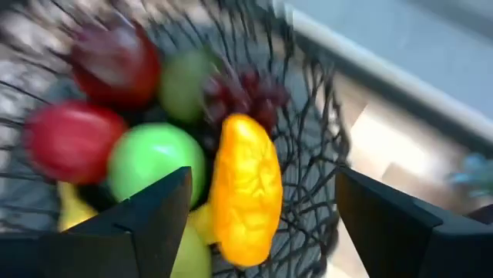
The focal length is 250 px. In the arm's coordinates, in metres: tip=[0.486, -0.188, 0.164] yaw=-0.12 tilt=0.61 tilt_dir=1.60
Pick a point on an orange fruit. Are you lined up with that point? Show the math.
Orange fruit: pixel (246, 185)
Where the gripper would land if lowered straight down: (271, 189)
Offset right in the picture ≈ -0.017 m
Offset up in the picture ≈ 0.002 m
Picture right, in the arm's axes = (cos(yaw), sin(yaw)) = (cos(-0.12), sin(-0.12)) = (0.993, -0.120)
Picture up, in the arm's axes = (-sin(yaw), cos(yaw)) = (0.120, 0.993)
Move = offset right * picture right + offset up * picture up = -0.017 * (0.993, -0.120) + 0.002 * (0.120, 0.993) = (-0.017, 0.004) m
New position = tip + move = (0.486, -0.188) + (-0.017, 0.004) = (0.469, -0.184) m
Distance to move = sqrt((-0.017)^2 + 0.004^2) = 0.017 m
Lined up (within 0.02 m)? 0.017 < 0.02, so yes
